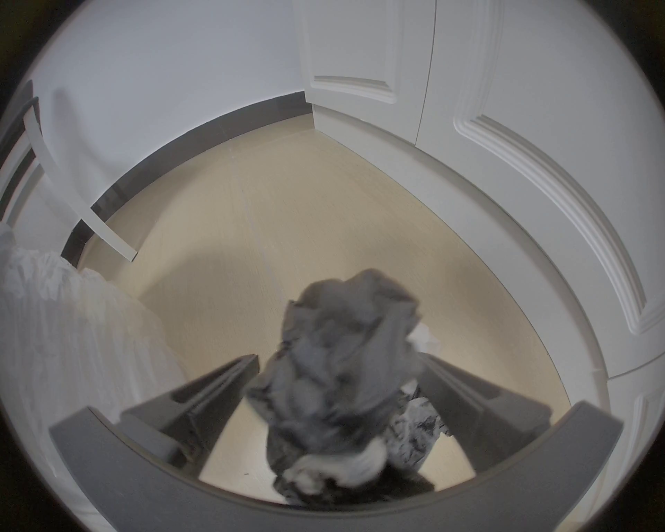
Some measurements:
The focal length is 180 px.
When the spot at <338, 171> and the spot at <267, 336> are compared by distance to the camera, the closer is the spot at <267, 336>.
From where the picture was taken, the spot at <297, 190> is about 30.6 cm away.
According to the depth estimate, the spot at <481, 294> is 18.9 cm from the camera.
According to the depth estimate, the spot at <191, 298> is 21.0 cm from the camera.
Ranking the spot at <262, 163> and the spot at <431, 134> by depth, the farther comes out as the spot at <262, 163>.
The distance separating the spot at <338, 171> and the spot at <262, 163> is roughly 19.4 cm.
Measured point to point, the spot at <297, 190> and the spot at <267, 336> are 24.8 cm apart.
